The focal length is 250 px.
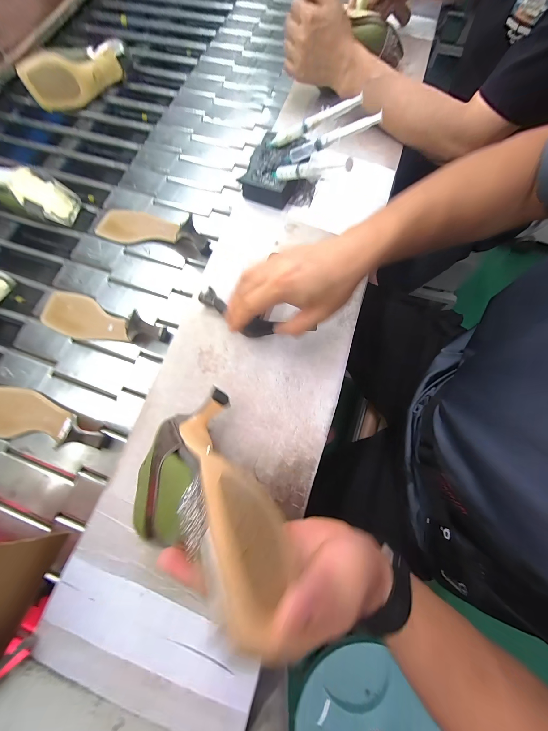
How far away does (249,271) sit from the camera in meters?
0.295

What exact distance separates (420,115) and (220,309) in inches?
19.15

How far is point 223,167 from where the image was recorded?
555 millimetres

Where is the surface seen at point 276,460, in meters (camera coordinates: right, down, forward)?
(0.003, 0.121, 0.326)

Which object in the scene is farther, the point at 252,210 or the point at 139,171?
the point at 139,171

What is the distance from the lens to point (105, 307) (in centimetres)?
45.8

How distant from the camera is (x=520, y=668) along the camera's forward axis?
23.1cm

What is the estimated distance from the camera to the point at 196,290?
1.514ft

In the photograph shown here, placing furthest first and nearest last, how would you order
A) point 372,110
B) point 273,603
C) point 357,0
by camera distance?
1. point 357,0
2. point 372,110
3. point 273,603

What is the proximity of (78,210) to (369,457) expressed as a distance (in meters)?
0.760

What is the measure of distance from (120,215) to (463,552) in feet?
2.551

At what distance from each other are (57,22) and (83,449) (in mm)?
1175

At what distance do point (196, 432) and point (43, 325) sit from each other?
388 mm

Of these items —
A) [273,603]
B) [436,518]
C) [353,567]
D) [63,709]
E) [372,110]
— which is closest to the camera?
[273,603]

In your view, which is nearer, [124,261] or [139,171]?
[124,261]

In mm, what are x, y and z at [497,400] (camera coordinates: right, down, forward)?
(228, 36, 260)

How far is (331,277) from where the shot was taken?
0.250 m

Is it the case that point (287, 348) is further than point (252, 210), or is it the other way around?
point (252, 210)

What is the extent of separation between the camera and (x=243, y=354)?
37.0 cm

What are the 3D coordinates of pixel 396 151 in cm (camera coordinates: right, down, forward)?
(22.6, -39.5, 47.0)

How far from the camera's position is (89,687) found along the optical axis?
0.263 m

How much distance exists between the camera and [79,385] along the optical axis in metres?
0.419
